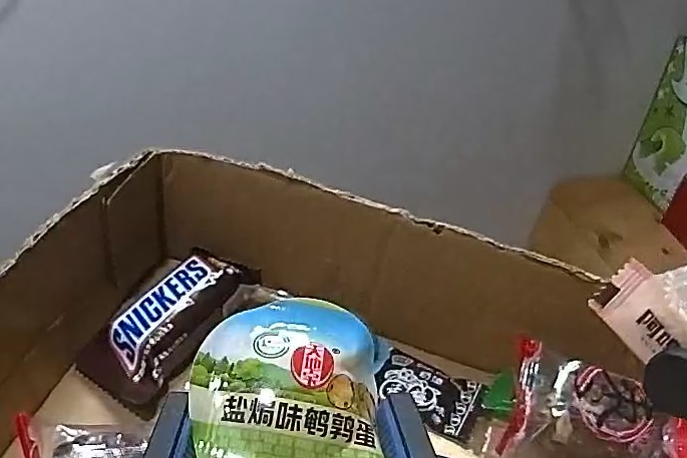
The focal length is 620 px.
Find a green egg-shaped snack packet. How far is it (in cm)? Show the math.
Position in the image: (288, 448)
Edge pixels: (192, 436), (374, 423)
Apparent size = √((374 - 192)² + (436 - 423)²) = 182 px
Real size ≈ 3.4 cm
Distance from the camera = focal length × real size / apparent size = 620 × 3.4 / 182 = 11.6 cm
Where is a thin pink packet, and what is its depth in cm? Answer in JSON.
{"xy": [654, 323], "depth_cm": 14.3}
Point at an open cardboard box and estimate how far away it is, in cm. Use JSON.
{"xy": [303, 187], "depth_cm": 23.9}
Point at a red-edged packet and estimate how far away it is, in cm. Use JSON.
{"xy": [604, 428], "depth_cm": 19.0}
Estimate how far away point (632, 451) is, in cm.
18.8
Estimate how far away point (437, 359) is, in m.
0.26
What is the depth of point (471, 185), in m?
0.78
